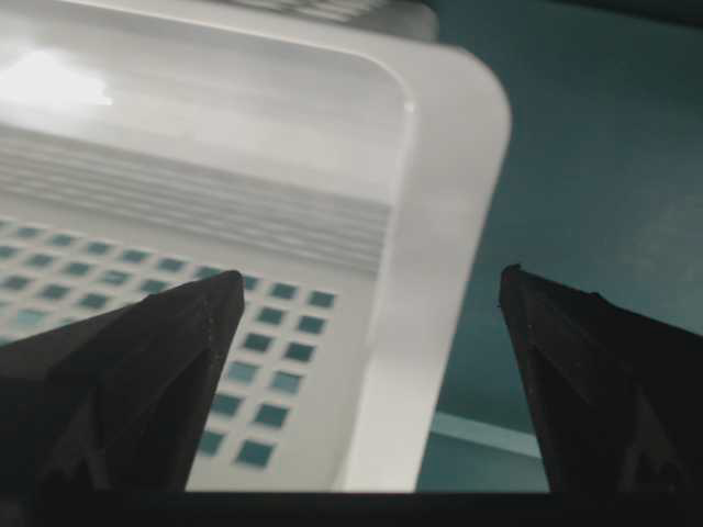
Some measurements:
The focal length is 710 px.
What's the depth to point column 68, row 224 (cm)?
Close to 29 cm.
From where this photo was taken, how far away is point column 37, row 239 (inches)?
Around 11 in.
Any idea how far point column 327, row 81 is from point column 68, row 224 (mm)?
Around 125 mm, point to point.
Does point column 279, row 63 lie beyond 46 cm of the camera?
no
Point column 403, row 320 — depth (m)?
0.16 m or so.
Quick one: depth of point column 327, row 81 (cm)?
26 cm or so.
